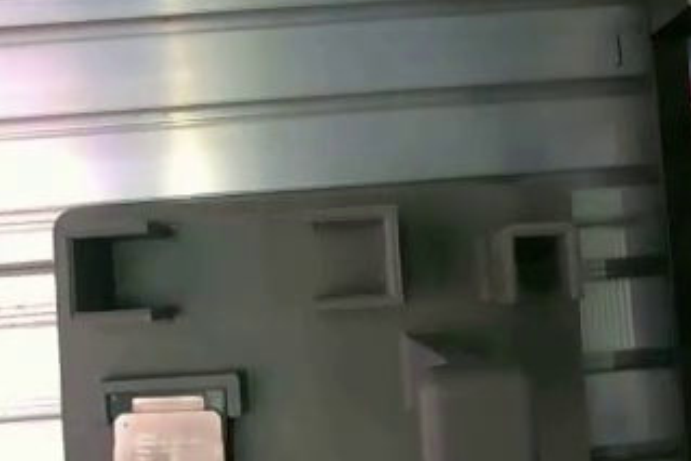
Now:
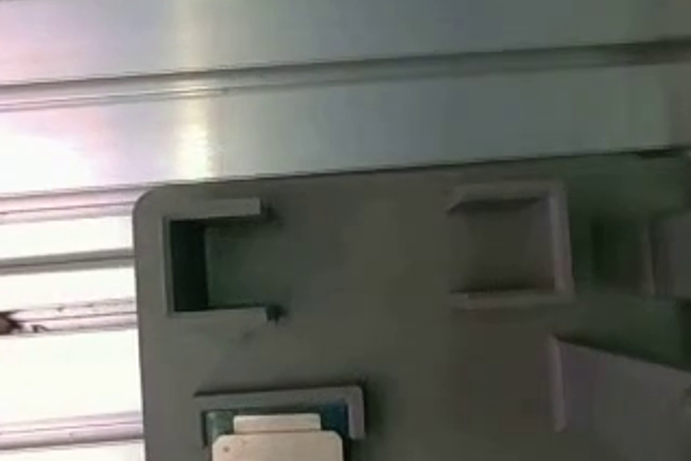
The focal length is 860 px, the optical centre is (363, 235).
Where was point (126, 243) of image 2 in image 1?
[49, 255]
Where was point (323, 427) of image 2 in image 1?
[206, 407]
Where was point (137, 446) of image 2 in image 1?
[56, 424]
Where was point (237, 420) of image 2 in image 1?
[135, 402]
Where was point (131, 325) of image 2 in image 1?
[52, 323]
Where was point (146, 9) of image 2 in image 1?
[67, 59]
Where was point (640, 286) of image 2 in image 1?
[478, 291]
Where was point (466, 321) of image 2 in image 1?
[331, 320]
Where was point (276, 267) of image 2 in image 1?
[172, 274]
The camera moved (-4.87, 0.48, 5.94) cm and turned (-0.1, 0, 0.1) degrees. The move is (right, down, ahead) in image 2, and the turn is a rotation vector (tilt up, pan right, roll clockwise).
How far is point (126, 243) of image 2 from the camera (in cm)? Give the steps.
Match in image 1: (49, 255)
Lens distortion: small
Without the rotation = (49, 255) rotated by (0.1, 0, -0.1) degrees = (49, 254)
Parallax in x = 49 - 126 = -77 px
Pixels from centre = 49 - 363 = -314 px
Depth = (focal length * move right - pixels from centre * move ahead) / parallax = (860 * (-4.87) - (-314) * 5.94) / (-77) = (-4188.2 - (-1865.16)) / (-77) = -2323.04 / (-77) = 30.2 cm
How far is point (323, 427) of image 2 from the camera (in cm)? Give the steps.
Match in image 1: (206, 407)
Lens distortion: small
Without the rotation = (206, 407) rotated by (0.1, 0, -0.1) degrees = (206, 406)
Parallax in x = 206 - 323 = -117 px
Pixels from centre = 206 - 363 = -157 px
Depth = (focal length * move right - pixels from centre * move ahead) / parallax = (860 * (-4.87) - (-157) * 5.94) / (-117) = (-4188.2 - (-932.58)) / (-117) = -3255.62 / (-117) = 27.8 cm
